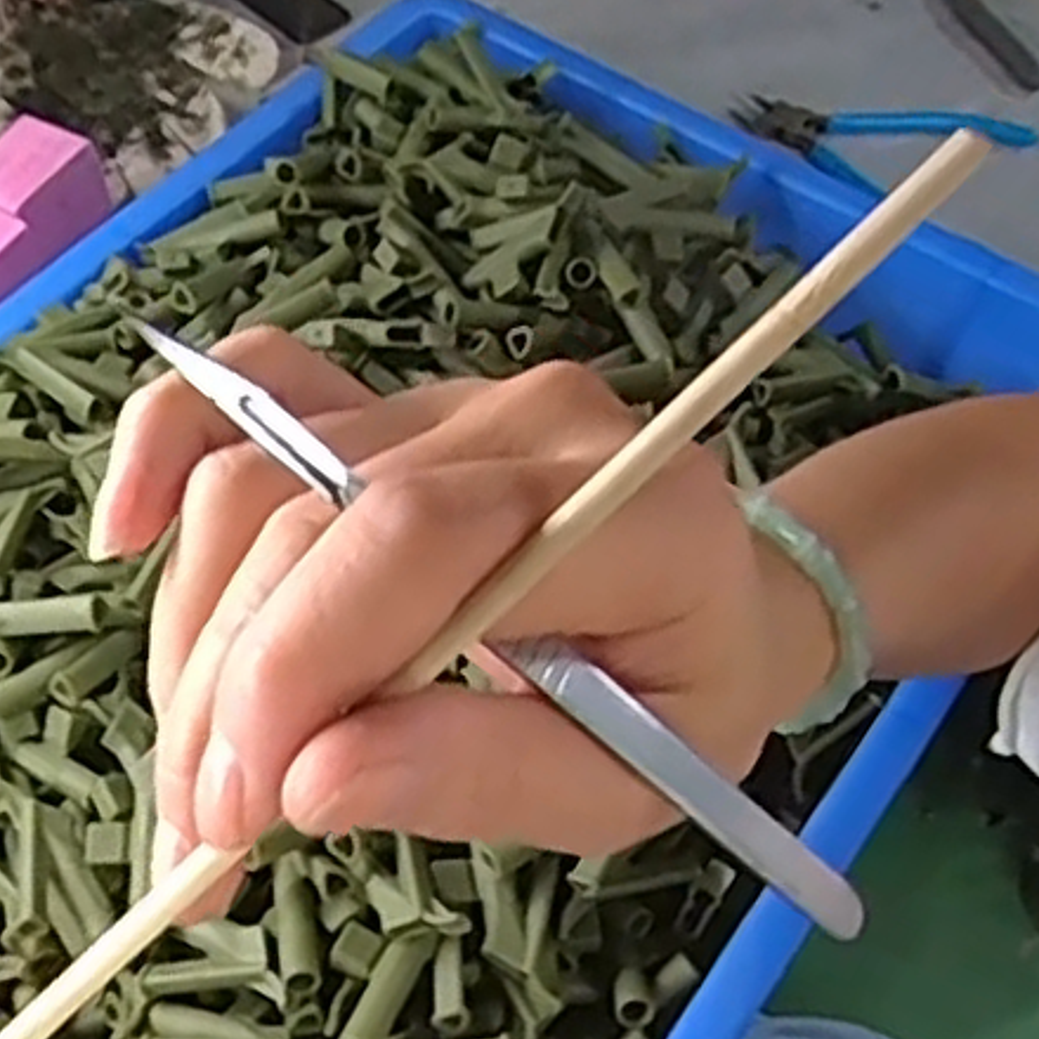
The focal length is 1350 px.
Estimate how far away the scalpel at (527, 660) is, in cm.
19.1
